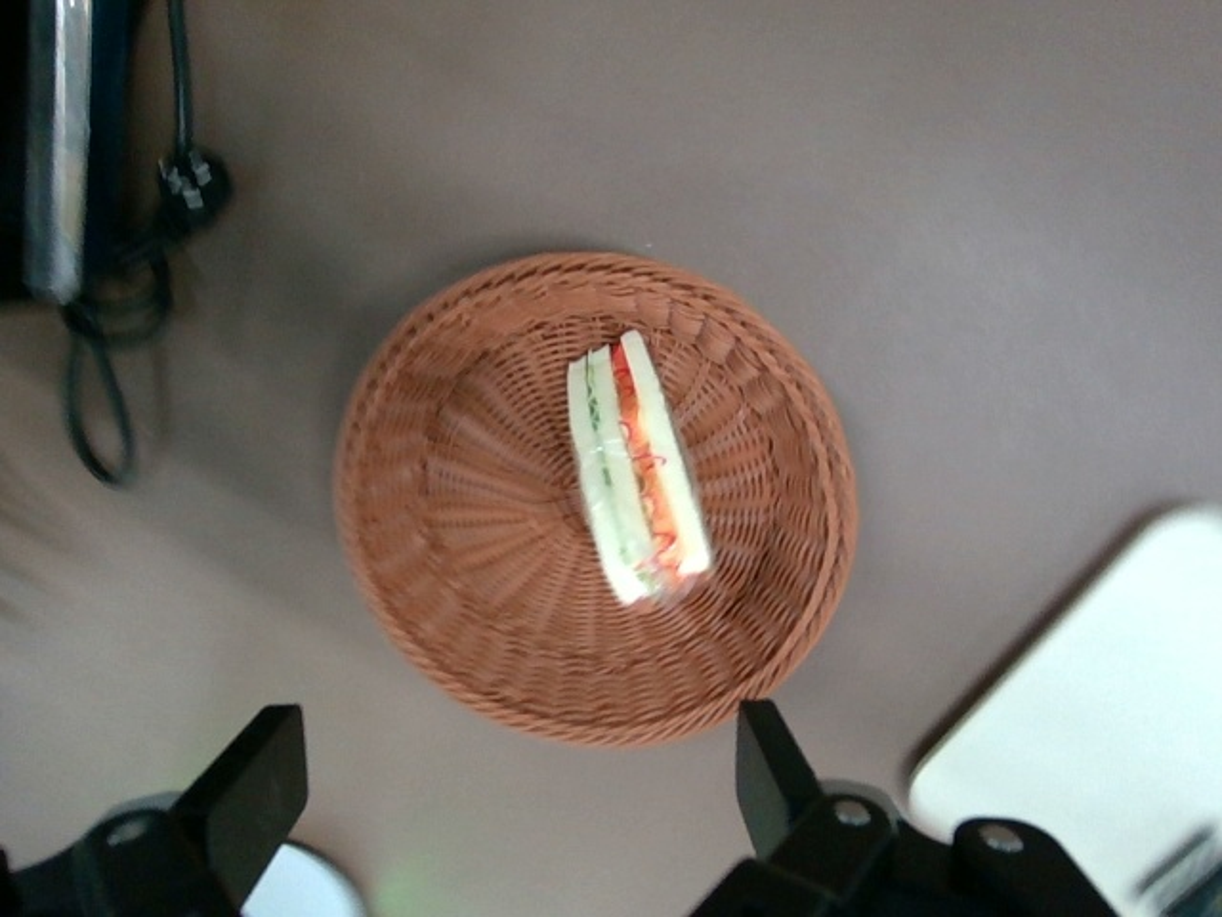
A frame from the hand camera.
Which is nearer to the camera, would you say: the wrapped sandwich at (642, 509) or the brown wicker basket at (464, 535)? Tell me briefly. That's the wrapped sandwich.
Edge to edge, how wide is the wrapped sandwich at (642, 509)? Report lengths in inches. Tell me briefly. Looks like 2.0 inches.
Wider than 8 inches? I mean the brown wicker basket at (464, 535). Yes
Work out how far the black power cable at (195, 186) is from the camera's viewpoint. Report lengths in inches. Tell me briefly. The black power cable at (195, 186) sits about 16.5 inches away.
